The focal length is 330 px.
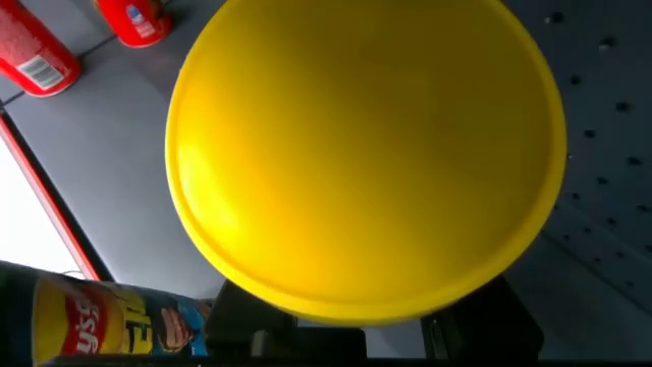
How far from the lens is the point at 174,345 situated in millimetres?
168

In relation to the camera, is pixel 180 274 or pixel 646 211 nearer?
pixel 646 211

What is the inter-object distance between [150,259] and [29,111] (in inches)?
9.66

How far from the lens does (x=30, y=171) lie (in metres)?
0.34

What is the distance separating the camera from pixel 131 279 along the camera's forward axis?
0.947ft

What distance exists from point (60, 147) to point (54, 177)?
0.04 m

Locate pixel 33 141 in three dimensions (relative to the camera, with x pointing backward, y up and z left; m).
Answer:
(-0.356, 0.045, 0.313)

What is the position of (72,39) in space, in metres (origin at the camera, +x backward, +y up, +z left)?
(-0.414, 0.180, 0.314)

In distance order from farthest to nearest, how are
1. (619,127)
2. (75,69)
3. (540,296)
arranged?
(75,69) → (540,296) → (619,127)

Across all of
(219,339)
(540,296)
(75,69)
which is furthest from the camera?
(75,69)

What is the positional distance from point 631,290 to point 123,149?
1.531ft

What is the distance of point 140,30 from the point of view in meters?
0.38

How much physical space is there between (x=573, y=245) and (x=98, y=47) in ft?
1.80

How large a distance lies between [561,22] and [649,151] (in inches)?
3.51

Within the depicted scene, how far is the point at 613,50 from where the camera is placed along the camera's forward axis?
6.80 inches

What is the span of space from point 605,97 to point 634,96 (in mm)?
12

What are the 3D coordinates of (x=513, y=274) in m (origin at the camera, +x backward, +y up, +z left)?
(-0.268, -0.074, -0.154)

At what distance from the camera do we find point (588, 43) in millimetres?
179

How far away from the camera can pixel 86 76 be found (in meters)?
0.39

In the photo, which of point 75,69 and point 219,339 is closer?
point 219,339

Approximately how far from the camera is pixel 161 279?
0.942ft

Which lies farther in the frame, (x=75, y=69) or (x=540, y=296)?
(x=75, y=69)

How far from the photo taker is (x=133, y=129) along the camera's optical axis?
0.35 m
